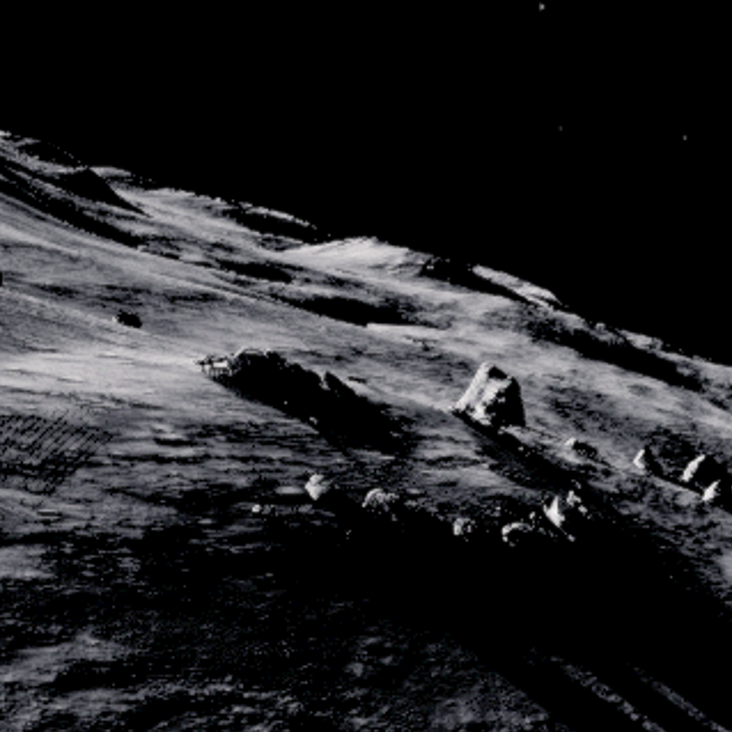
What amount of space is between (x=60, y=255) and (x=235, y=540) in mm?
78299

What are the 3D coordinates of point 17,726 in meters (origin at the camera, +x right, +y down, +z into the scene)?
(-3.93, 4.20, 8.90)

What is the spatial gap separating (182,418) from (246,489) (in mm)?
3688

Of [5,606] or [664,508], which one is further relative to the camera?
[664,508]

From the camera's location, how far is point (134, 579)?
12.8m

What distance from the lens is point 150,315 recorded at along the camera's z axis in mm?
70770

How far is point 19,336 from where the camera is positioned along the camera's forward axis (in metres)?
23.8

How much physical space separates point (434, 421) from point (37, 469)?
51.9 ft

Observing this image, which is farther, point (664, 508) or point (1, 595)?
point (664, 508)

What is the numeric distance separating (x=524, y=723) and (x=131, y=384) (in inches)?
556

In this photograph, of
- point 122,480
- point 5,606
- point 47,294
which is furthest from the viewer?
point 47,294

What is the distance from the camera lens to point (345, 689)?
39.0 ft

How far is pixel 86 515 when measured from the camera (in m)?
14.6

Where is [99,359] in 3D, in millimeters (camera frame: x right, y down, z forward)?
(-7653, -59, 23347)

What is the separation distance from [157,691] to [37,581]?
2886mm

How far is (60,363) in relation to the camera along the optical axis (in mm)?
21849

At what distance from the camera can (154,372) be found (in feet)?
75.8

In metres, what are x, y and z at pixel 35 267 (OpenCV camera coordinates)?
(-30.25, -8.80, 75.68)

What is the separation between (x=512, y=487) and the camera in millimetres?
22719

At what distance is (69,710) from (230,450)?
9.72 m

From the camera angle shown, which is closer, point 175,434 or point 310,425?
point 175,434

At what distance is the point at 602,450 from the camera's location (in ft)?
218

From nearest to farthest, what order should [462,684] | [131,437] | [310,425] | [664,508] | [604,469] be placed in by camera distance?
1. [462,684]
2. [131,437]
3. [310,425]
4. [664,508]
5. [604,469]
